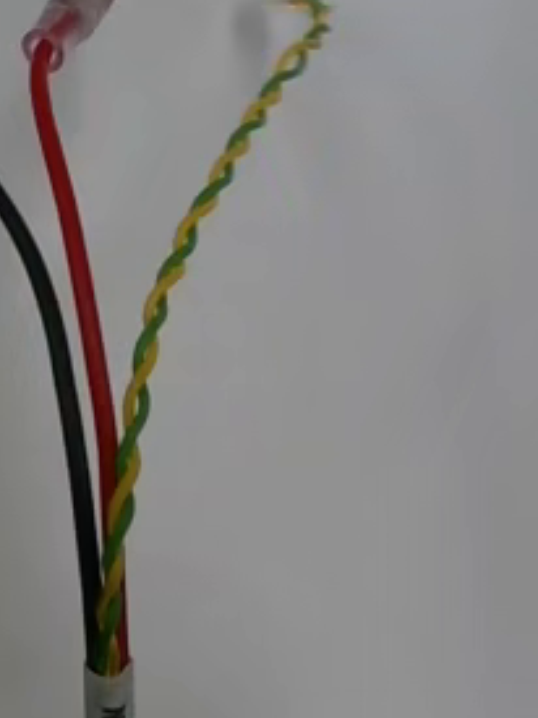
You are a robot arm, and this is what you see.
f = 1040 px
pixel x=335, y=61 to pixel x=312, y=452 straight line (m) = 0.07
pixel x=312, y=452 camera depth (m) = 0.18
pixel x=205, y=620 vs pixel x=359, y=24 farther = pixel x=205, y=620
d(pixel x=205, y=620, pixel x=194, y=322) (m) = 0.06
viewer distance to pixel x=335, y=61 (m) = 0.16
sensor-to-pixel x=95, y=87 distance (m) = 0.16
